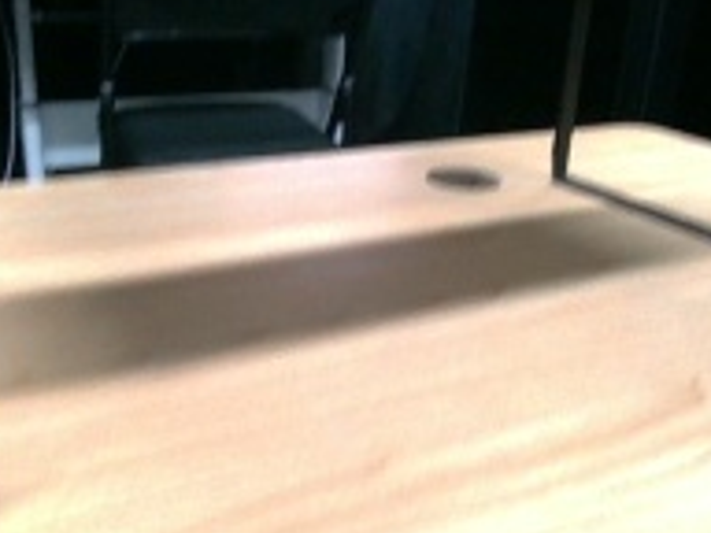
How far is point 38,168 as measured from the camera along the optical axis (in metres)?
1.691

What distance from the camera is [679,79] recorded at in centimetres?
147.2

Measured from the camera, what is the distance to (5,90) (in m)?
1.836

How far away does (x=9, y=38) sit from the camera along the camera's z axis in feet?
5.890

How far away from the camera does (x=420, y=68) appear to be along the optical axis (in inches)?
84.42

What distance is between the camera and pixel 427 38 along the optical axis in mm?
2124

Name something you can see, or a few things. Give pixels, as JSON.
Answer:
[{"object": "dark chair", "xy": [224, 68]}]
